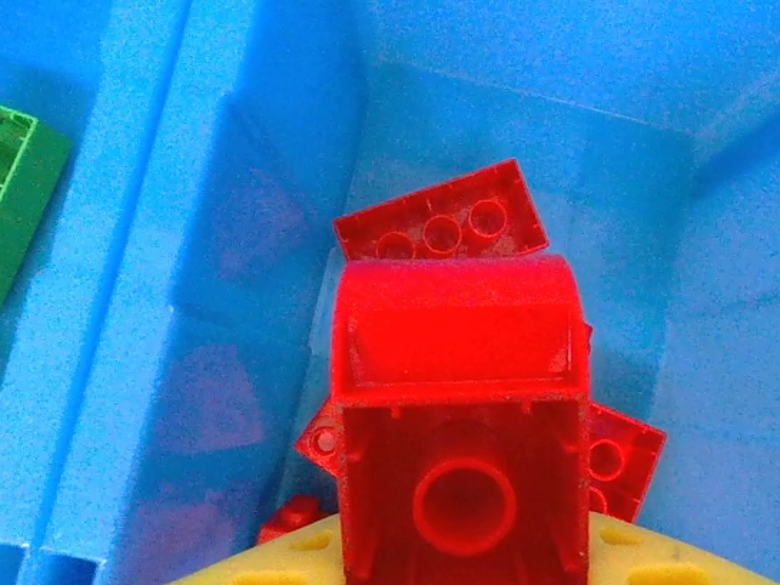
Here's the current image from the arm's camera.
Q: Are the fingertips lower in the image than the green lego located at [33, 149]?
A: yes
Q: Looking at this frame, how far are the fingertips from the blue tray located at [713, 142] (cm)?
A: 17.1 centimetres
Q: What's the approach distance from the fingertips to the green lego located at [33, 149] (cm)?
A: 11.5 centimetres
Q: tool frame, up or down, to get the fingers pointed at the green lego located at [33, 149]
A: up
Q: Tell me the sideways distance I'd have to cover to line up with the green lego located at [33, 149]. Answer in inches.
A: left: 5.4 inches
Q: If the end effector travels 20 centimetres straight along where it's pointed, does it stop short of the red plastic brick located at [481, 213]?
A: no
